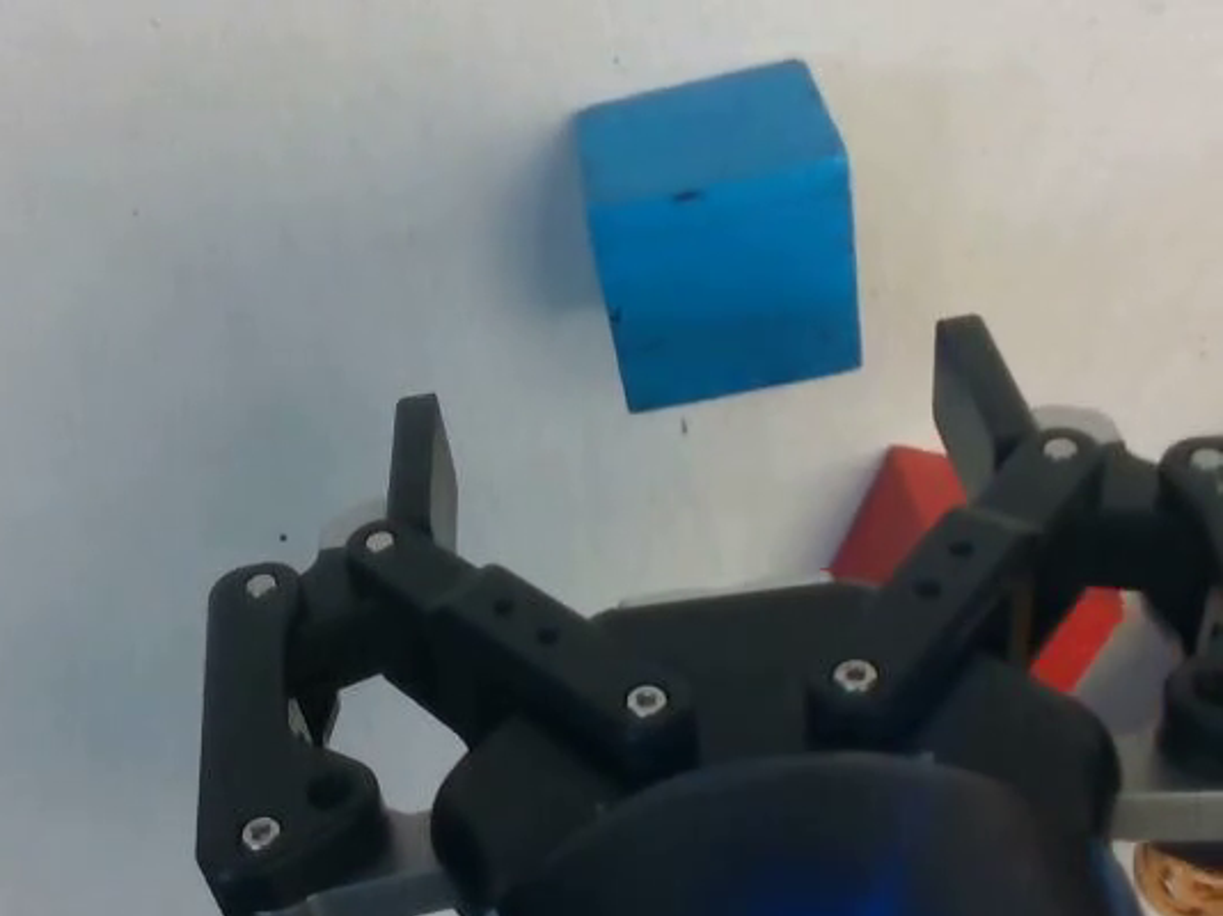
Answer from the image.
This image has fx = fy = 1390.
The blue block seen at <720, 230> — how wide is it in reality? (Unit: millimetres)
50

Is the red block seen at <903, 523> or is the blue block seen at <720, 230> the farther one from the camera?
red block

